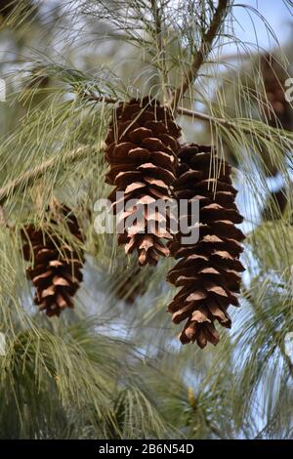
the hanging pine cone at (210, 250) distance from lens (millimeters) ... 1073
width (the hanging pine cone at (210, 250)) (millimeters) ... 56
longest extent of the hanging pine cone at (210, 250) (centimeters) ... 15.5
